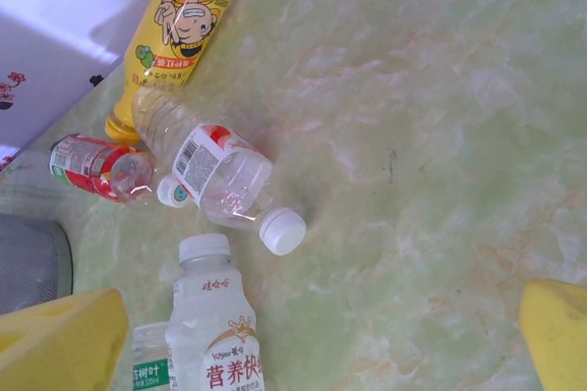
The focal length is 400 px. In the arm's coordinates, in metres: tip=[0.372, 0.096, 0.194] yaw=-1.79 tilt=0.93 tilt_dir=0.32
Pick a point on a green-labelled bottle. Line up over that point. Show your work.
Green-labelled bottle: at (143, 367)
Going straight down, the gripper lands at: (495, 285)
Offset right in the picture ≈ -0.268 m
Offset up in the picture ≈ -0.059 m
Picture right, in the arm's axes = (cos(yaw), sin(yaw)) = (cos(-1.79), sin(-1.79)) = (-0.217, -0.976)
Picture up, in the arm's axes = (-sin(yaw), cos(yaw)) = (0.976, -0.217)
Move = offset right × picture right + offset up × picture up = -0.268 × (-0.217, -0.976) + (-0.059) × (0.976, -0.217) = (0.001, 0.274) m
Goal = tip + move = (0.372, 0.096) + (0.001, 0.274) = (0.373, 0.370) m
Distance to move = √(0.001² + 0.274²) = 0.274 m
Lined up to begin with (within 0.02 m)? 0.274 ≥ 0.02, so no
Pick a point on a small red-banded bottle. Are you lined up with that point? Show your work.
Small red-banded bottle: at (93, 168)
Going straight down, the gripper lands at: (495, 285)
Offset right in the picture ≈ -0.355 m
Offset up in the picture ≈ 0.121 m
Picture right, in the arm's axes = (cos(yaw), sin(yaw)) = (cos(-1.79), sin(-1.79)) = (-0.217, -0.976)
Picture up, in the arm's axes = (-sin(yaw), cos(yaw)) = (0.976, -0.217)
Move = offset right × picture right + offset up × picture up = -0.355 × (-0.217, -0.976) + 0.121 × (0.976, -0.217) = (0.195, 0.320) m
Goal = tip + move = (0.372, 0.096) + (0.195, 0.320) = (0.567, 0.416) m
Distance to move = √(0.195² + 0.320²) = 0.375 m
Lined up (within 0.02 m)? 0.375 ≥ 0.02, so no
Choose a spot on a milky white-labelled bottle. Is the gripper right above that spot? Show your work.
Milky white-labelled bottle: at (215, 341)
Going straight down, the gripper lands at: (495, 285)
Offset right in the picture ≈ -0.175 m
Offset up in the picture ≈ -0.033 m
Picture right, in the arm's axes = (cos(yaw), sin(yaw)) = (cos(-1.79), sin(-1.79)) = (-0.217, -0.976)
Picture up, in the arm's axes = (-sin(yaw), cos(yaw)) = (0.976, -0.217)
Move = offset right × picture right + offset up × picture up = -0.175 × (-0.217, -0.976) + (-0.033) × (0.976, -0.217) = (0.006, 0.178) m
Goal = tip + move = (0.372, 0.096) + (0.006, 0.178) = (0.378, 0.274) m
Distance to move = √(0.006² + 0.178²) = 0.178 m
Lined up (within 0.02 m)? 0.178 ≥ 0.02, so no
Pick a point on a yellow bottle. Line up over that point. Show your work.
Yellow bottle: at (174, 36)
Going straight down, the gripper lands at: (495, 285)
Offset right in the picture ≈ -0.241 m
Offset up in the picture ≈ 0.234 m
Picture right, in the arm's axes = (cos(yaw), sin(yaw)) = (cos(-1.79), sin(-1.79)) = (-0.217, -0.976)
Picture up, in the arm's axes = (-sin(yaw), cos(yaw)) = (0.976, -0.217)
Move = offset right × picture right + offset up × picture up = -0.241 × (-0.217, -0.976) + 0.234 × (0.976, -0.217) = (0.281, 0.184) m
Goal = tip + move = (0.372, 0.096) + (0.281, 0.184) = (0.653, 0.280) m
Distance to move = √(0.281² + 0.184²) = 0.336 m
Lined up to begin with (within 0.02 m)? 0.336 ≥ 0.02, so no
